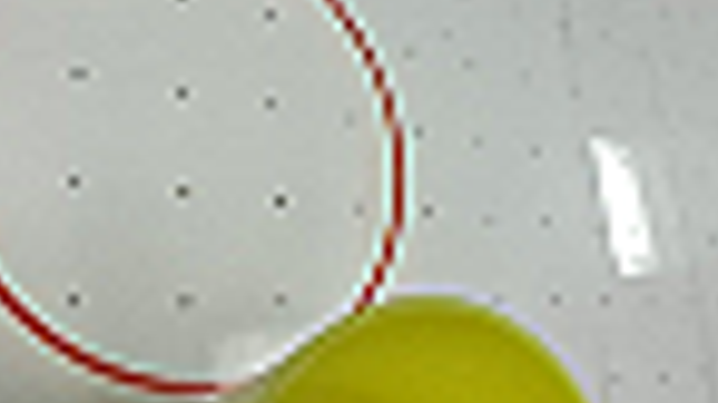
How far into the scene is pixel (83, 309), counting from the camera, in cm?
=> approximately 19.4 centimetres
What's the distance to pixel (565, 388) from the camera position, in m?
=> approximately 0.163 metres
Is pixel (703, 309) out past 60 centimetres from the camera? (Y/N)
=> N
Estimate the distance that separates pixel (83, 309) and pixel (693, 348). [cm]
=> approximately 22.1 centimetres
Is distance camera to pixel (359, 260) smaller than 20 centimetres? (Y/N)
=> N
